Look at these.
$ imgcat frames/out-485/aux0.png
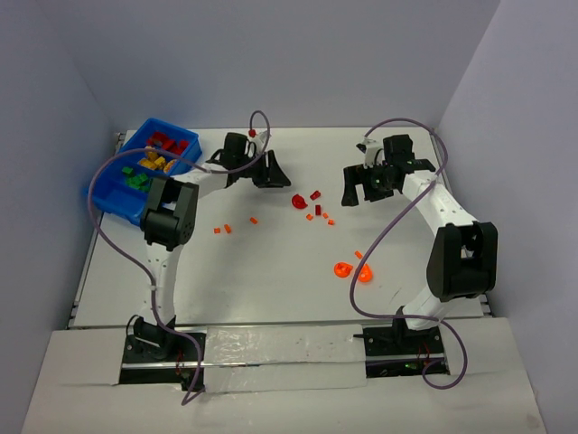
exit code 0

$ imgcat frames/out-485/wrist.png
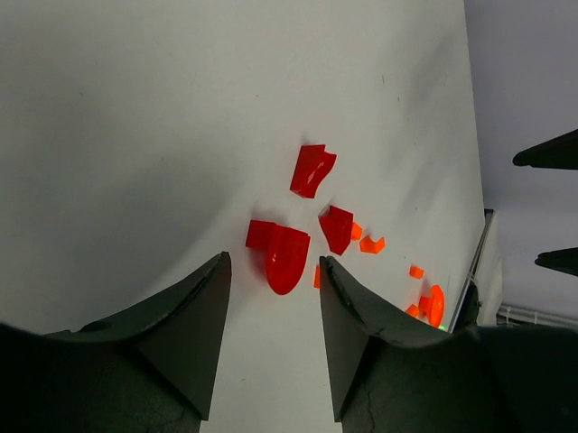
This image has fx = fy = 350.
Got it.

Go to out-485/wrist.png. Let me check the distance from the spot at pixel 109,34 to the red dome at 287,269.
14.4 cm
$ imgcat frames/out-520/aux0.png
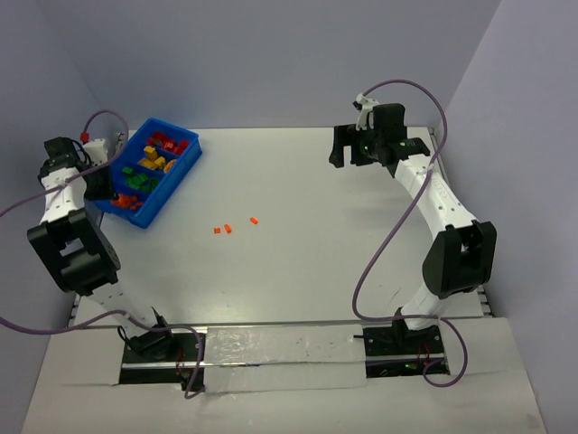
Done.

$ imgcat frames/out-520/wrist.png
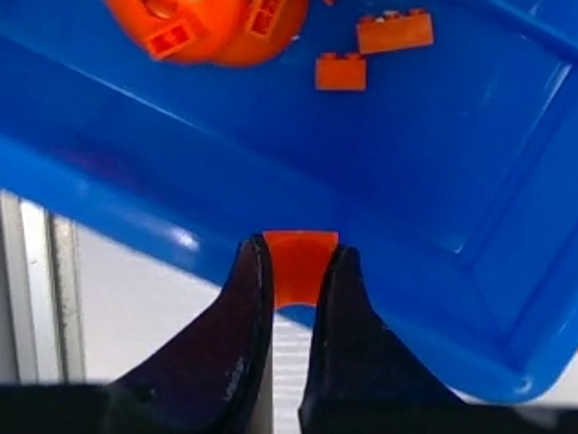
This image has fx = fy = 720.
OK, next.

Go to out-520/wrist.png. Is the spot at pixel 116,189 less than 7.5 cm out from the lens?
No
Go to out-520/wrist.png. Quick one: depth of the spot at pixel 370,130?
24.5 cm
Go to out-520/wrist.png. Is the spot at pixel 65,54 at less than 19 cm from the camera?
No
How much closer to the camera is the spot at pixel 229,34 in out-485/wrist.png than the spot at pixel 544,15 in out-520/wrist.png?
4.6 cm
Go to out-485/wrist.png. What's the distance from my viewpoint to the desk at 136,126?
14.8 cm
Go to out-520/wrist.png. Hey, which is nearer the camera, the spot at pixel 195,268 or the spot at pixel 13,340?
The spot at pixel 195,268
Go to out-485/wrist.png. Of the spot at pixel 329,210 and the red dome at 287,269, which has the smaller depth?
The red dome at 287,269
